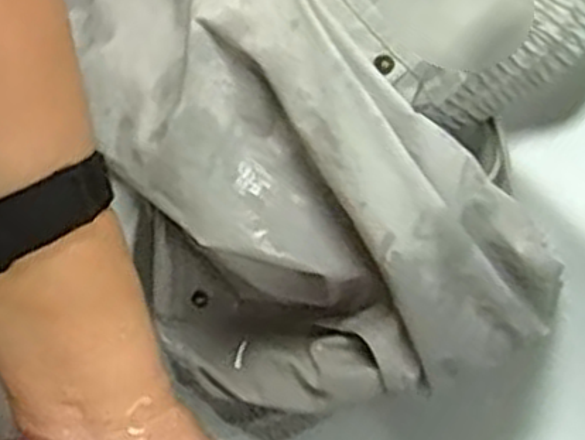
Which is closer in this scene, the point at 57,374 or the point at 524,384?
the point at 57,374

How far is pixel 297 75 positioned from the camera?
390 millimetres

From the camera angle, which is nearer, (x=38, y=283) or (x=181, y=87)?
(x=38, y=283)

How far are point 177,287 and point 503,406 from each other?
0.187 meters

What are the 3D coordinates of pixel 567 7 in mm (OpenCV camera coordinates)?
(122, -95, 439)

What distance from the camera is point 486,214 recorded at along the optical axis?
1.400ft

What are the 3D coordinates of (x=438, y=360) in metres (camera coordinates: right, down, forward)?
(0.061, 0.058, 0.429)

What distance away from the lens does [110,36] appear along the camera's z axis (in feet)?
1.488

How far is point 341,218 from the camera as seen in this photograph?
0.437m

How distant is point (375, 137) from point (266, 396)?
0.156m

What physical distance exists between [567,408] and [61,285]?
11.64 inches

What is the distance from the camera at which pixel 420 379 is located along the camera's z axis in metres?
0.438

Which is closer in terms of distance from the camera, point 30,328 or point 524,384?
point 30,328

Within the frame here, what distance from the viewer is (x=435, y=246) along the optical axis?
0.411m

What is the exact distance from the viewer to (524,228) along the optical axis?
43.3 centimetres

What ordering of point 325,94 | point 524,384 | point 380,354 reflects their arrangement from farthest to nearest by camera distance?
point 524,384 > point 380,354 > point 325,94

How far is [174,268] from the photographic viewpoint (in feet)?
1.582

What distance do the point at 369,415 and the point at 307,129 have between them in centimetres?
21.6

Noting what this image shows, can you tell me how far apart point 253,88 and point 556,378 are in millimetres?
235

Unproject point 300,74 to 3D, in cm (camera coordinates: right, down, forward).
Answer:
(0.3, -5.9, 39.0)

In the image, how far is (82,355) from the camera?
0.359 metres

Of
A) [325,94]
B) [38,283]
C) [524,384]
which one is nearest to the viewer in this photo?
[38,283]

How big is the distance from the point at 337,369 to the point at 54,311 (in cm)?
16.0
